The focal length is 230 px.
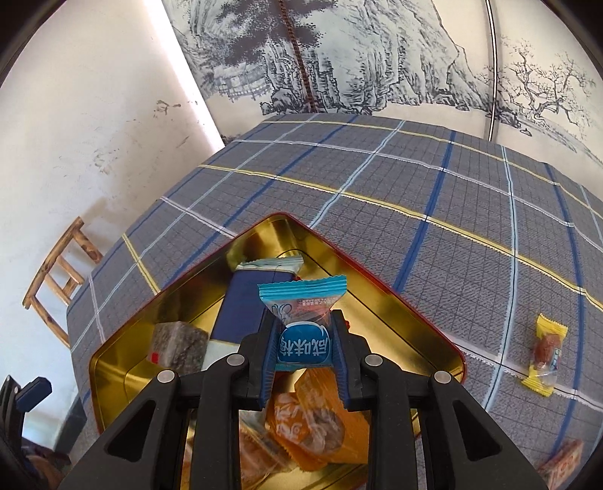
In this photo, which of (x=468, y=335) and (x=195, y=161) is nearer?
(x=468, y=335)

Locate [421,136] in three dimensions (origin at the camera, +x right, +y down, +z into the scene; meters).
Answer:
(0.203, -0.203, 0.321)

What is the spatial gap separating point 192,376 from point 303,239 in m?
0.127

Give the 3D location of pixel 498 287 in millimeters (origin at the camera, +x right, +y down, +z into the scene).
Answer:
(165, 27, 143)

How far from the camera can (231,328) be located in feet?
0.486

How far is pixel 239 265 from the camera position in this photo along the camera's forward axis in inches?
7.18

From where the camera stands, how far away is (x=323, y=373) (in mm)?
113

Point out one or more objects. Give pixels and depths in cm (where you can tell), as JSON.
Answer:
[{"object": "blue candy packet", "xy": [301, 323], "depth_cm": 10.1}, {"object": "orange-red packet", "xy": [561, 463]}, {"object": "navy packet", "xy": [245, 308], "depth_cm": 15.5}, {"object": "yellow-wrapped sweet", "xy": [544, 350]}]

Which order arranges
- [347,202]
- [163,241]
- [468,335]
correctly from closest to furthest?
1. [468,335]
2. [347,202]
3. [163,241]

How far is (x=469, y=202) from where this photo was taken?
0.679ft

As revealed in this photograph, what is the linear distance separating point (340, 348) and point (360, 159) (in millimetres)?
285

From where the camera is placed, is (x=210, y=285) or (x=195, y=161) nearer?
(x=210, y=285)

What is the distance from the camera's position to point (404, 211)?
8.66 inches

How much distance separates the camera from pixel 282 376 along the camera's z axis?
135mm

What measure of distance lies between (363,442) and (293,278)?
0.116 metres

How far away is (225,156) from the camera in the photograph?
1.396 feet

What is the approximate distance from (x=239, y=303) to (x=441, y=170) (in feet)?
0.935

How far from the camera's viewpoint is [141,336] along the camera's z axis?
6.20 inches
